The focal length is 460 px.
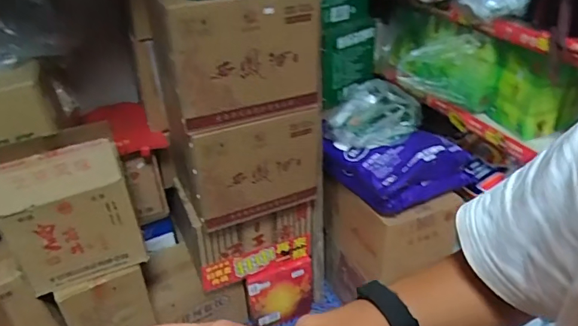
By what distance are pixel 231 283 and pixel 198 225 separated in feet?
1.052

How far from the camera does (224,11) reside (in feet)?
3.516

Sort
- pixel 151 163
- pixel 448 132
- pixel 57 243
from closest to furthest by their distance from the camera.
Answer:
pixel 57 243 < pixel 151 163 < pixel 448 132

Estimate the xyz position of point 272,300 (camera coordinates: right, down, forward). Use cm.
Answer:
(-6.2, 52.1, 174.4)

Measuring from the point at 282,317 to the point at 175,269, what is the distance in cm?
45.5

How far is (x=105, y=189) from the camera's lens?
3.879ft

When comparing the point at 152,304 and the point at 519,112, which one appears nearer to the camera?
the point at 519,112

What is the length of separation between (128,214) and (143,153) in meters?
0.255

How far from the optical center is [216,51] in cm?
113.3

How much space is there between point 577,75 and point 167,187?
4.313 ft

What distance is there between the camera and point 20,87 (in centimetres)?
123.6

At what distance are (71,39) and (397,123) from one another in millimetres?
1060

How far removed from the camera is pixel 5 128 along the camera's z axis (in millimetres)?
1385

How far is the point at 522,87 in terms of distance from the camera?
4.068ft

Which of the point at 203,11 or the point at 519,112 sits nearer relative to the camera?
the point at 203,11

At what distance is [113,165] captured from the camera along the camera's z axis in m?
1.194

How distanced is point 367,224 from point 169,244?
78.3 centimetres

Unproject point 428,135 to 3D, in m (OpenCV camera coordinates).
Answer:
(0.439, -0.086, 1.444)

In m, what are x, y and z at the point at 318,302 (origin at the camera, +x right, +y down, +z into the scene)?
(0.119, 0.571, 1.877)

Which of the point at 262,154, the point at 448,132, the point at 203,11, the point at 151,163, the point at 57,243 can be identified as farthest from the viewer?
the point at 448,132

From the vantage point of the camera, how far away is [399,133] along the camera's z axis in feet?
4.634

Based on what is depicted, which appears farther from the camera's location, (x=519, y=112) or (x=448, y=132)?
(x=448, y=132)

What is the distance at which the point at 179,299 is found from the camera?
1.619 meters
